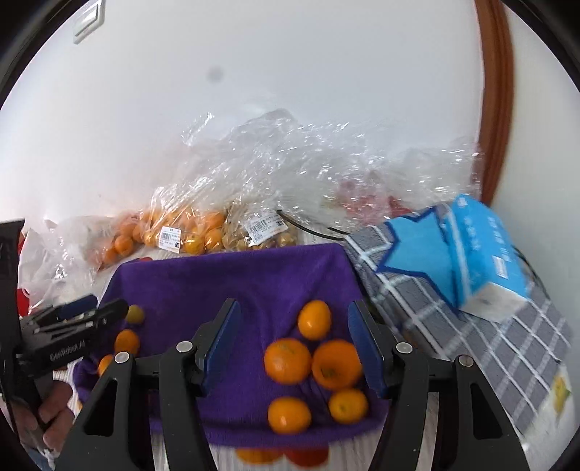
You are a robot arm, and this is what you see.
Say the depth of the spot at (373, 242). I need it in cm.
24 cm
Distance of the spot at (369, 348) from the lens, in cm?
8 cm
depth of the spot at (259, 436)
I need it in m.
0.12 m
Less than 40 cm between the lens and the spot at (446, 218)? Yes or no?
yes
